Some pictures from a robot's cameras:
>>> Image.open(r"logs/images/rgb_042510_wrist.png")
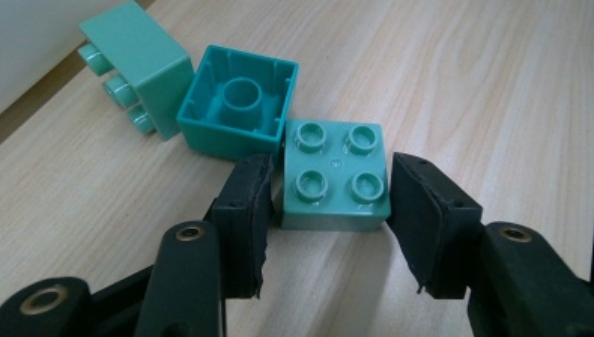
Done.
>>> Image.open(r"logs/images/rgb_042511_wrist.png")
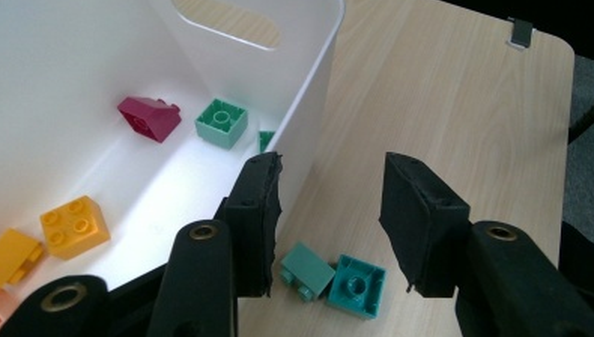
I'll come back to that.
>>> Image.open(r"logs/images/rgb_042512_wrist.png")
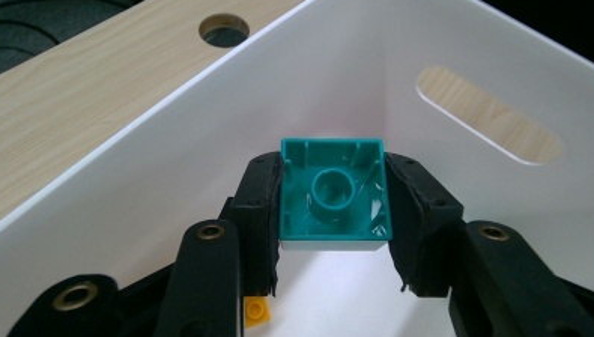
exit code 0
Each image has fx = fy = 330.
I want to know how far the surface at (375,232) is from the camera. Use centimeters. approx. 8.9cm
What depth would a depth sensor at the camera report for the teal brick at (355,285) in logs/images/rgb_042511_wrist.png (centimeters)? approx. 22.1cm
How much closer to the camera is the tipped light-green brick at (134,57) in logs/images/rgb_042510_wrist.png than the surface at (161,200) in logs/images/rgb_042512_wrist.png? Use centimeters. 3.9cm
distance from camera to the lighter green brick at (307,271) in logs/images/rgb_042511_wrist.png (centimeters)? approx. 20.8cm
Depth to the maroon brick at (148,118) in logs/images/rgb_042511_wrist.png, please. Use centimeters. approx. 25.8cm
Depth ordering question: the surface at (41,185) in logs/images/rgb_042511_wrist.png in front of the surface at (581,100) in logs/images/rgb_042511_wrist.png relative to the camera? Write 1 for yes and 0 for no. 1
